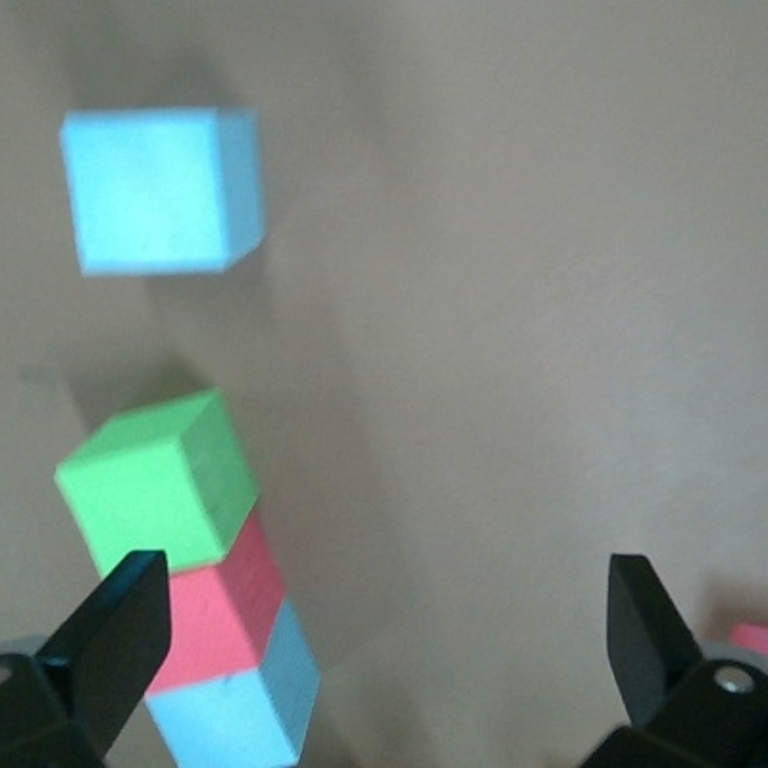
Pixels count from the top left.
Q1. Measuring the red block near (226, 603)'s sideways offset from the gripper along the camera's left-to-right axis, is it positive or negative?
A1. negative

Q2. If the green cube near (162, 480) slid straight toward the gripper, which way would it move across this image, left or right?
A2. right

